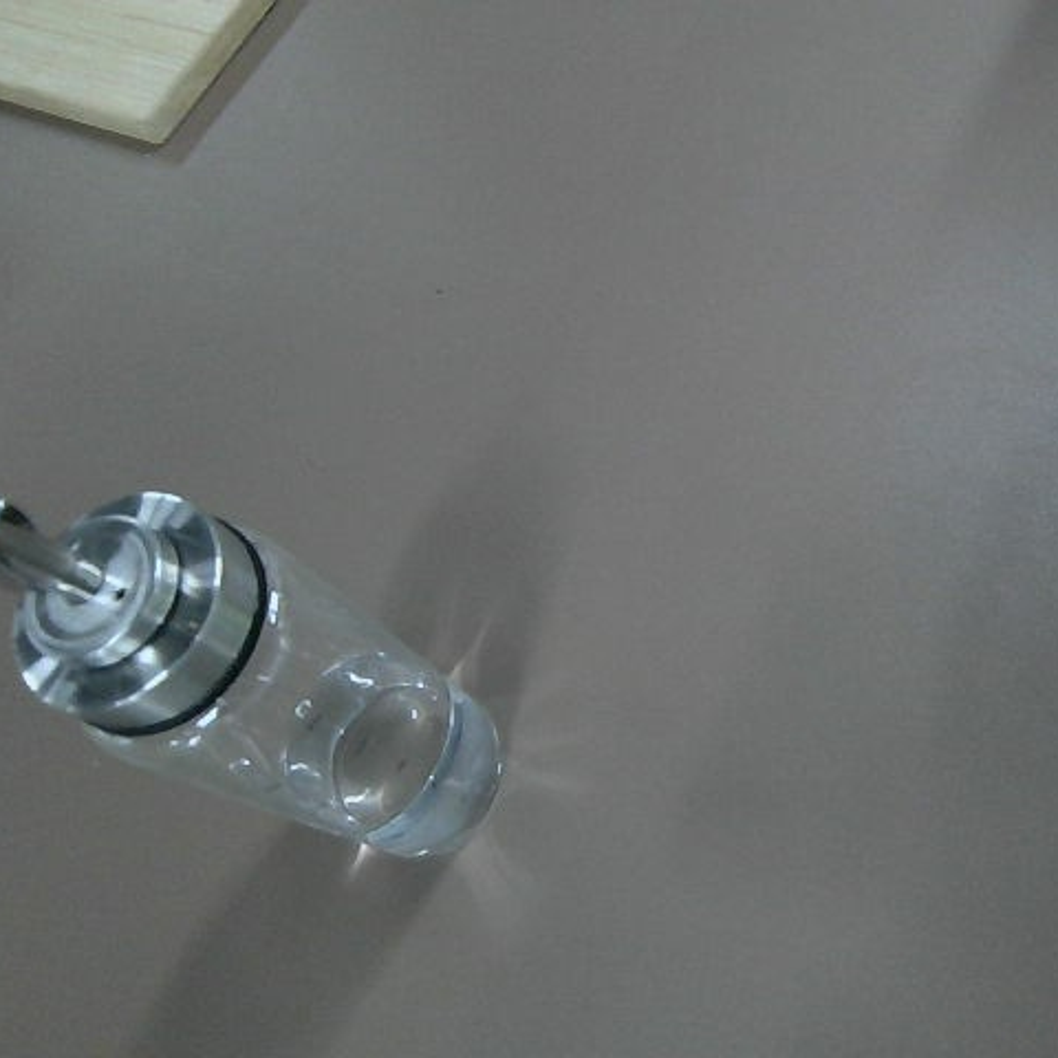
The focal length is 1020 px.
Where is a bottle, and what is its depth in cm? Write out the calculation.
Location: (199, 651)
Edges: (156, 769), (265, 538)
Size in pixels = √((265 - 156)² + (769 - 538)²) = 255 px
True size ≈ 5.8 cm
Depth = focal length · true size / size in pixels = 1020 · 5.8 / 255 = 23.2 cm
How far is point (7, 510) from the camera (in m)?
0.189
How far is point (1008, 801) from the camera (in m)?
0.322
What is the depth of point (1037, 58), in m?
0.442
